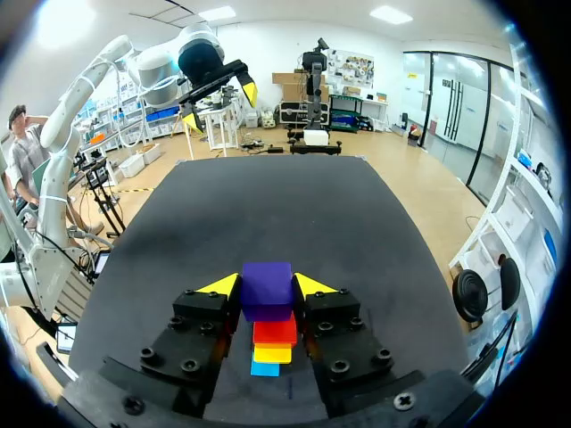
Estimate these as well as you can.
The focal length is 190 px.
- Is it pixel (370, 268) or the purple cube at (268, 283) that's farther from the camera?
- Pixel (370, 268) is further.
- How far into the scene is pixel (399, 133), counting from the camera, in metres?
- It's 3.478 m away.
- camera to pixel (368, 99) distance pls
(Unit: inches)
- Its depth is about 128.9 in.
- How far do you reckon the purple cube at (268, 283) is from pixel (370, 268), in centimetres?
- Somewhere around 24.2 cm.
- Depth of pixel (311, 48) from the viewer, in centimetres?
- About 277.8 cm.
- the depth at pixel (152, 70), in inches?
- 10.7 in, roughly.
